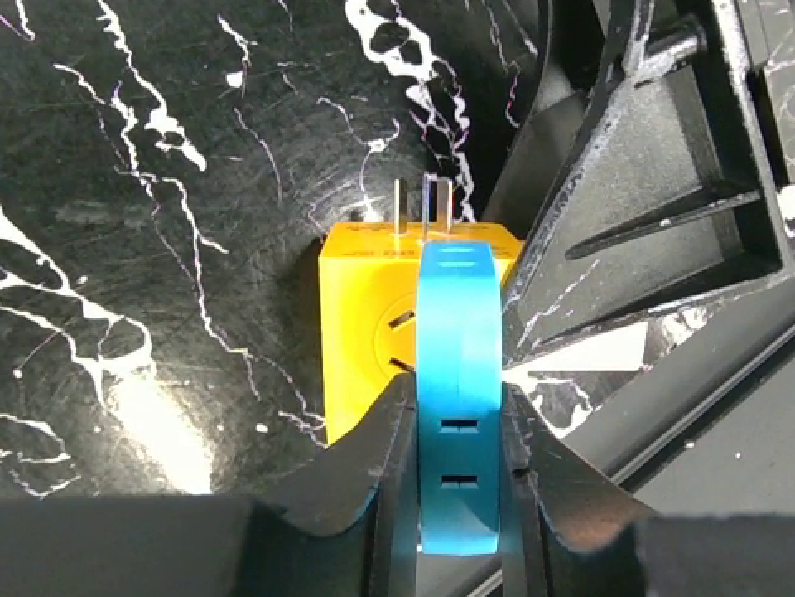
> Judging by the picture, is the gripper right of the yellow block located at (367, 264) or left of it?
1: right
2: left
1
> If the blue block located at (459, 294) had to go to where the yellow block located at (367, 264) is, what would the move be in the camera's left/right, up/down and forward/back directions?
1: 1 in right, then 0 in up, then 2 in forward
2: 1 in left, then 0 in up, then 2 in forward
2
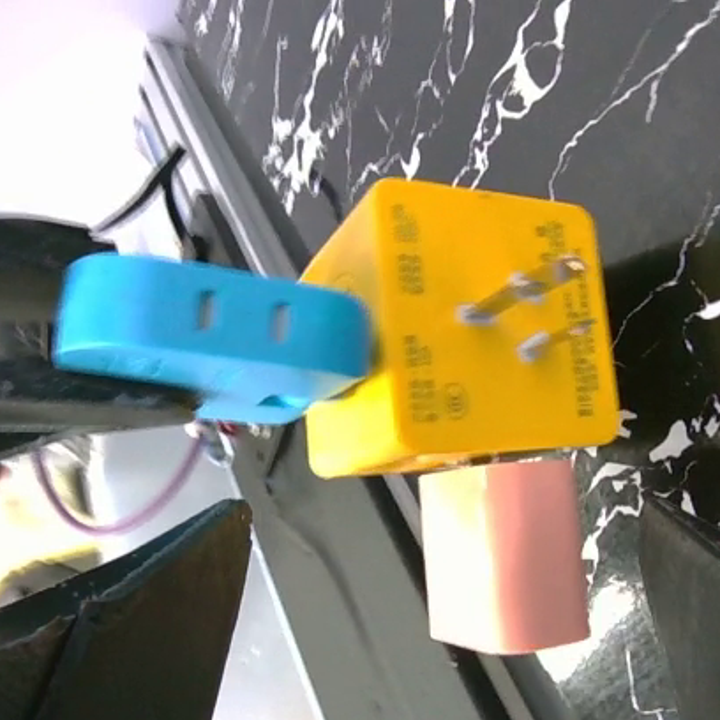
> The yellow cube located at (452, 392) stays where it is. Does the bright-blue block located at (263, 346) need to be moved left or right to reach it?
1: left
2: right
2
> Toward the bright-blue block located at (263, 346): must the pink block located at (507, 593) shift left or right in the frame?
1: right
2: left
2
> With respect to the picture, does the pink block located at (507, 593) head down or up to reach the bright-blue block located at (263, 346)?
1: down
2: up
2
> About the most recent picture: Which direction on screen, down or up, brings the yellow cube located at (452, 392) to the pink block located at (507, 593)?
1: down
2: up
1
